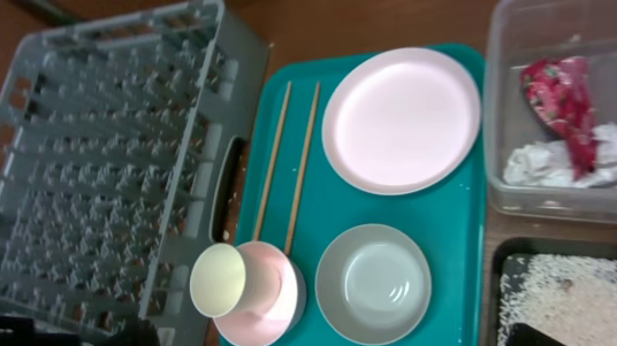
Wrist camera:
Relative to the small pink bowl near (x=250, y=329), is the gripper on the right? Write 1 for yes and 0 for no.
1
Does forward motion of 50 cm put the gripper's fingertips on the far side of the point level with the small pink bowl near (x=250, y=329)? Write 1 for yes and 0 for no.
1
